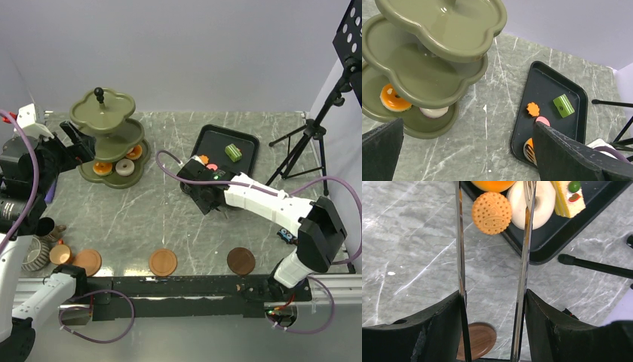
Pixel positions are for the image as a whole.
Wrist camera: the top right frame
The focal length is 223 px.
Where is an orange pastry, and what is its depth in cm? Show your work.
Location: (391, 97)
Edge pixels: (381, 89), (403, 110)
Apparent size = √((403 - 381)² + (110 - 89)²) = 30 px
Real size ≈ 6.5 cm
Depth = focal length × real size / apparent size = 223 × 6.5 / 30 = 48.3 cm
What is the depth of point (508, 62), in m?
0.704
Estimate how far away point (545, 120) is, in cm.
65.5
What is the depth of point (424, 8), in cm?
31.8
